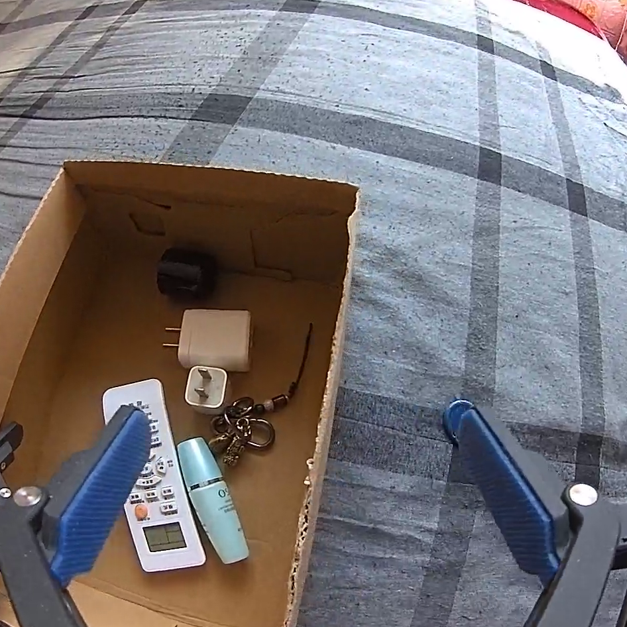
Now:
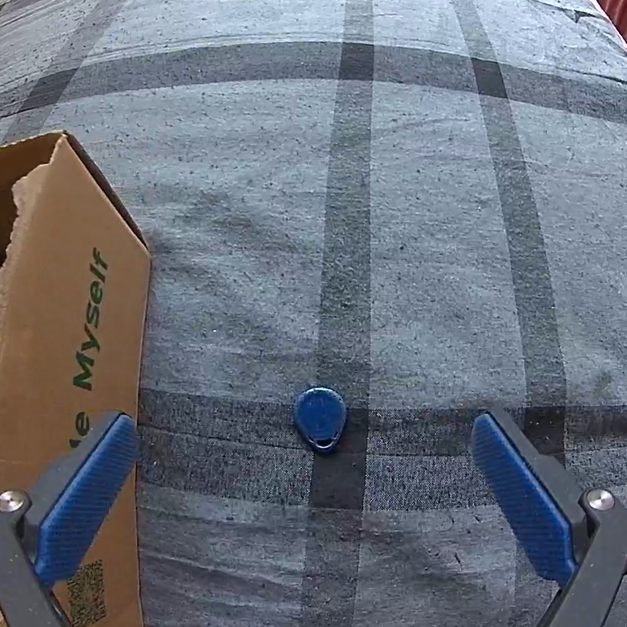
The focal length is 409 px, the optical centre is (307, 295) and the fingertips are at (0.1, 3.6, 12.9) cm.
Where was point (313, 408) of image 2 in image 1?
[458, 414]
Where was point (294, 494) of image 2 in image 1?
[439, 472]
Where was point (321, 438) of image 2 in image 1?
[459, 435]
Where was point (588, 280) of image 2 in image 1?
[624, 357]
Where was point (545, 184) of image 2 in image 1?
[605, 286]
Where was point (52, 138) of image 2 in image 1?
[350, 189]
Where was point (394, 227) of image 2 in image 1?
[513, 301]
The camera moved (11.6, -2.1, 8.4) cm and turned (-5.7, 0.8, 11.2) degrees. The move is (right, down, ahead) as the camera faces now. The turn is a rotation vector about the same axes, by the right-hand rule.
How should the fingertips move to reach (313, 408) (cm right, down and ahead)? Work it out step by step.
Same point in image 1: (458, 414)
Lens distortion: too large to triangulate
Depth by eye: about 20.2 cm
Right of the camera = (x - centre x) * depth / focal length = (313 - 307) * 20.2 / 409 = 0.3 cm
Down from the camera = (y - centre y) * depth / focal length = (408 - 295) * 20.2 / 409 = 5.6 cm
Offset = (right, down, depth) - fingertips = (0.3, 5.6, 20.2) - (0.1, 3.6, 12.9) = (0.2, 2.0, 7.3) cm
Is that point where the fingertips would close? no
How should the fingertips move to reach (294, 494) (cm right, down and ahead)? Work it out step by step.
Same point in image 1: (439, 472)
Lens distortion: too large to triangulate
Depth by eye: about 18.9 cm
Right of the camera: about -0.7 cm
Down from the camera: about 10.0 cm
Offset = (right, down, depth) - fingertips = (-0.7, 10.0, 18.9) - (0.1, 3.6, 12.9) = (-0.8, 6.4, 6.0) cm
Is that point where the fingertips would close? no
